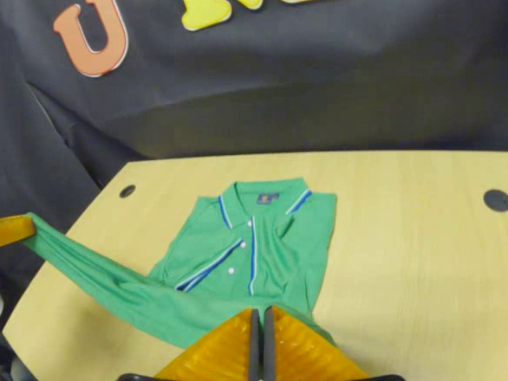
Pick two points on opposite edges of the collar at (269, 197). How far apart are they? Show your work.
Real size ≈ 17.1 cm
Opposite edges: (221, 208), (309, 188)
Size in pixels = √((309 - 221)² + (208 - 188)²) = 90 px
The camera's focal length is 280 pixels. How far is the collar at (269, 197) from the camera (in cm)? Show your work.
Distance = focal length × real size / size in pixels = 280 × 17.1 / 90 = 53.2 cm
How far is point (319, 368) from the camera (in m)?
0.082
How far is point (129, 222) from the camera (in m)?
0.597
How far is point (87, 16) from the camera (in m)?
0.455
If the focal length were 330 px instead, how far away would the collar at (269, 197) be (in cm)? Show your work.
Distance = focal length × real size / size in pixels = 330 × 17.1 / 90 = 62.7 cm
